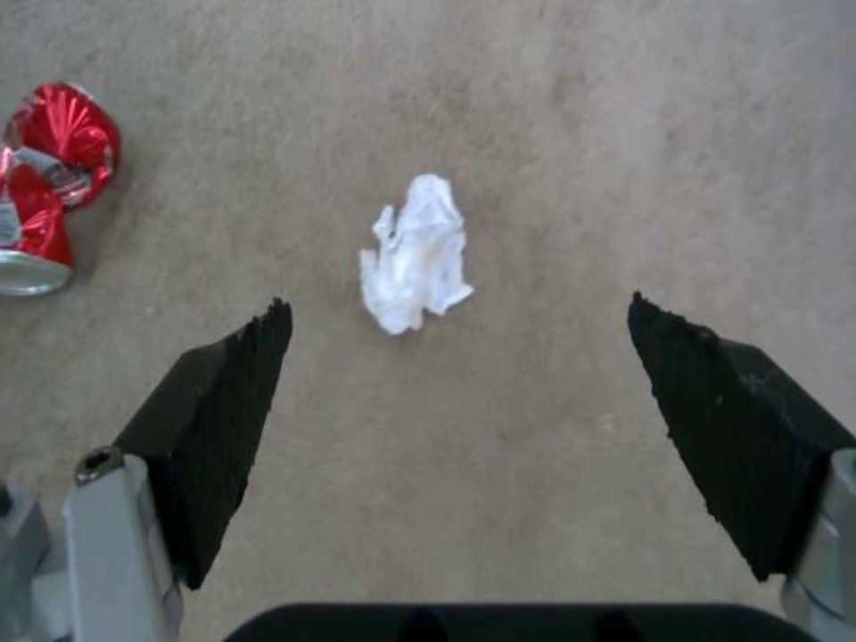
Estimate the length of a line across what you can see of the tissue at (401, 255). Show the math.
True size: about 9.4 cm
Edge pixels: (358, 261), (464, 247)
Size in pixels = sqrt((464 - 358)^2 + (261 - 247)^2) = 107 px
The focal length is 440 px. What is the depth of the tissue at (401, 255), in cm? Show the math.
Depth = focal length * true size / size in pixels = 440 * 9.4 / 107 = 38.7 cm
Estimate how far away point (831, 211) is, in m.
0.461
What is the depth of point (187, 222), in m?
0.373
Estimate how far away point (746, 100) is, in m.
0.484
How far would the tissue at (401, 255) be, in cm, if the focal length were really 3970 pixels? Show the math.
Depth = focal length * true size / size in pixels = 3970 * 9.4 / 107 = 348.8 cm
